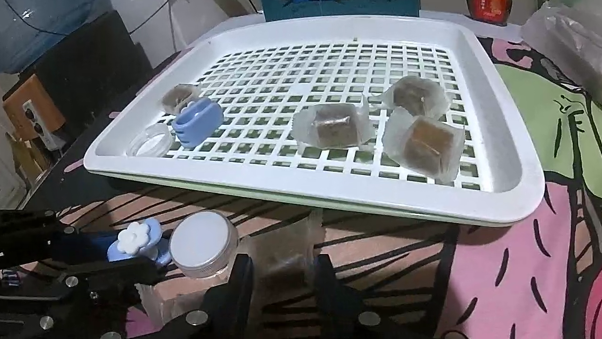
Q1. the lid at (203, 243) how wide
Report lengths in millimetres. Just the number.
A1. 37

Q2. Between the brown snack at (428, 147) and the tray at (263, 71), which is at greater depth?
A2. tray

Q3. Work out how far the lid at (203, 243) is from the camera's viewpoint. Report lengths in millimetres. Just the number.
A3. 147

